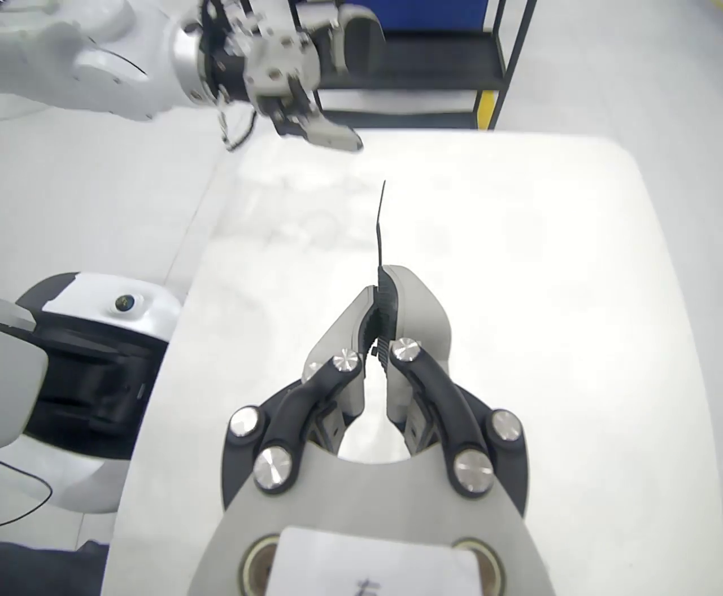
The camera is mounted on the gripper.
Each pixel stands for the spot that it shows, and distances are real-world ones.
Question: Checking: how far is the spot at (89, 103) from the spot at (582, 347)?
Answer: Around 55.3 centimeters.

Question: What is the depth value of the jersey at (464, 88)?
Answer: I can't find the jersey in this picture.

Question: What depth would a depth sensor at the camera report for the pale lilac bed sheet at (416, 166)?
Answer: I don't see a pale lilac bed sheet.

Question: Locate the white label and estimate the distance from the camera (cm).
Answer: (373, 564), 4.3 centimeters

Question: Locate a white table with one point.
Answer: (536, 281)

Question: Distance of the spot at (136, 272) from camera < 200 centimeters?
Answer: Yep.

